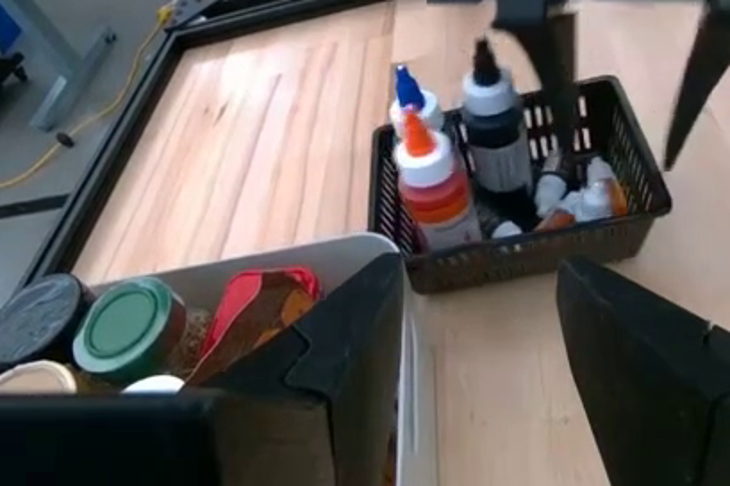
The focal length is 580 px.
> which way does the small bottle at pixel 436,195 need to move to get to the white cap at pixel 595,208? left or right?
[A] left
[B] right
B
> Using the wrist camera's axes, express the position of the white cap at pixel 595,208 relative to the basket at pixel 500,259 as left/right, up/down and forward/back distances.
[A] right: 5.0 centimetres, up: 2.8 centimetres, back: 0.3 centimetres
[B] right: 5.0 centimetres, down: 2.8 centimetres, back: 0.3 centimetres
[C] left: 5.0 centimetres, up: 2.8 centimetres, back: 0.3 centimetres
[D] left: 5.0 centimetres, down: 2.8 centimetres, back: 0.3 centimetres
A
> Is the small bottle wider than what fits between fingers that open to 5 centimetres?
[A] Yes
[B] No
B
